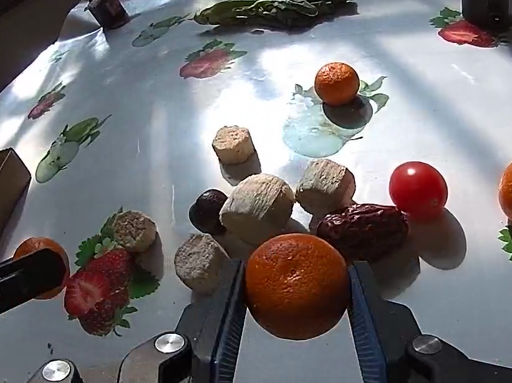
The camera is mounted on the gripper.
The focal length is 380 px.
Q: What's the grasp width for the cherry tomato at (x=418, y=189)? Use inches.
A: 1.3 inches or so.
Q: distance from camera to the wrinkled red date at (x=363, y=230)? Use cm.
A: Looks like 17.4 centimetres.
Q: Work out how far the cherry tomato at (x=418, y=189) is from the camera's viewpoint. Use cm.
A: Roughly 17.9 centimetres from the viewpoint.
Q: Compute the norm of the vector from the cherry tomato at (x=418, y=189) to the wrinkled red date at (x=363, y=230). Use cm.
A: It's about 3.4 centimetres.
